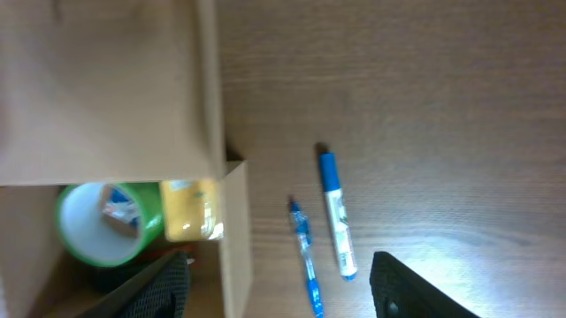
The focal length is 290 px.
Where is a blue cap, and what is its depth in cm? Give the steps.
Position in the image: (327, 160)
Edges: (326, 153), (332, 190)
Span in pixels = sqrt((332 - 326)**2 + (190 - 153)**2) = 37 px
True span ~ 3.8 cm
Distance from the camera = focal length * true span / span in pixels = 290 * 3.8 / 37 = 29.8 cm
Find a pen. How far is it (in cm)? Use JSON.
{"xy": [299, 219], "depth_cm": 30.4}
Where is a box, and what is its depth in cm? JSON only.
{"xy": [110, 101], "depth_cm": 20.2}
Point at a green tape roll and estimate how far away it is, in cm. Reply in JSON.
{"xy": [99, 244], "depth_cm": 29.1}
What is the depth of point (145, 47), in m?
0.19
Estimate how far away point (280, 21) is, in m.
0.28
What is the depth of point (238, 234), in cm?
25.7
